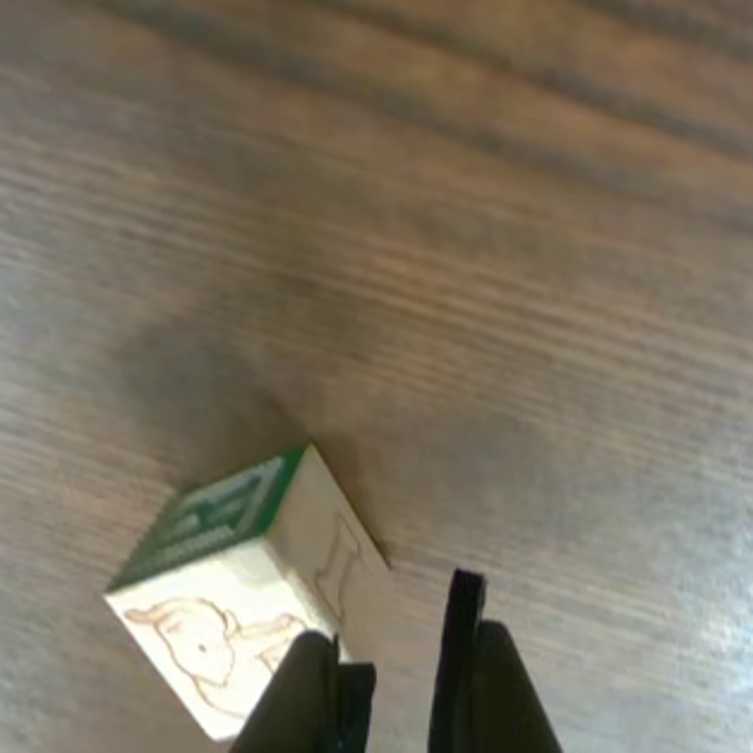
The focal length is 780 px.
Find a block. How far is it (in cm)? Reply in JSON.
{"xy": [252, 569], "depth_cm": 11.0}
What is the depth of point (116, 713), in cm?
16.7
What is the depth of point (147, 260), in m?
0.124
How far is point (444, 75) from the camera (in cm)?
10.7
